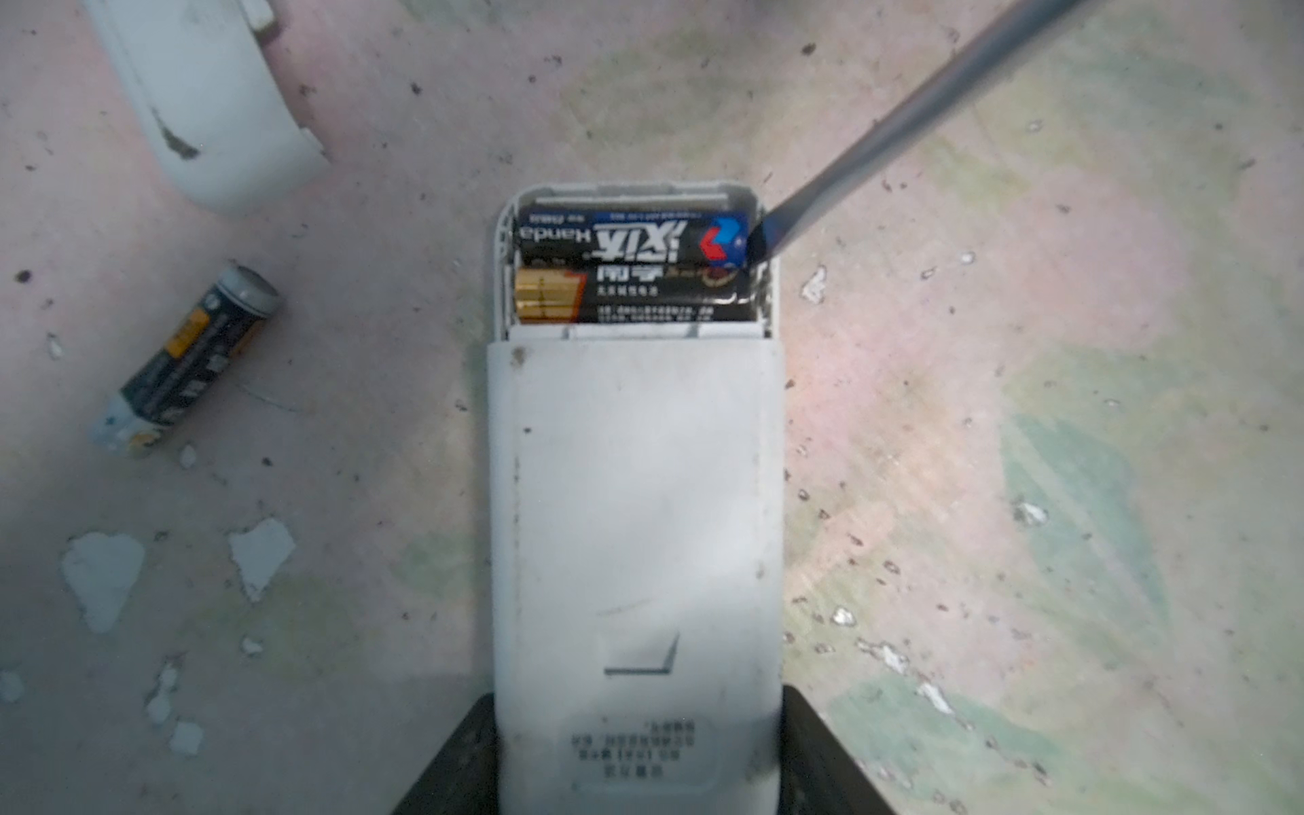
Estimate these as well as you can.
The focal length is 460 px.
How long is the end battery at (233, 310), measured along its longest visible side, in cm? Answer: ~4.3 centimetres.
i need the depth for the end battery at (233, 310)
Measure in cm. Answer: ~8.8 centimetres.
